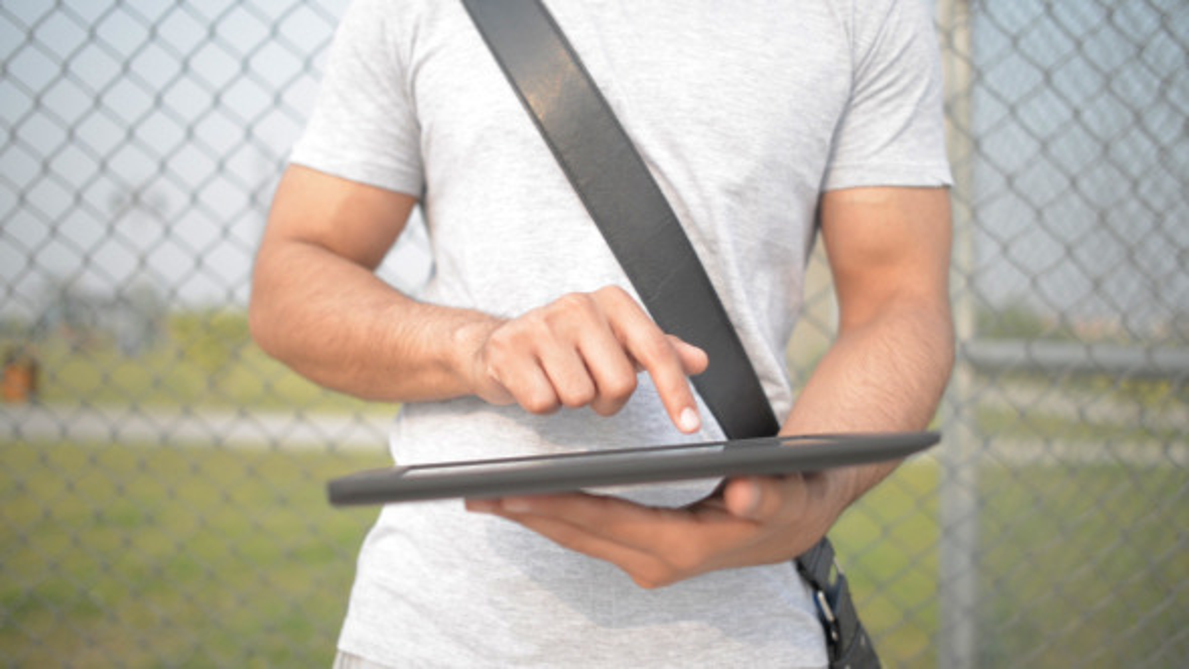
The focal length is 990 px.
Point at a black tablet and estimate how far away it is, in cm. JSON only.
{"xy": [623, 468], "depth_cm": 39.5}
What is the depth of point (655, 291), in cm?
59.2
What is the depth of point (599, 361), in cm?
45.9
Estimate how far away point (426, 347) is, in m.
0.584
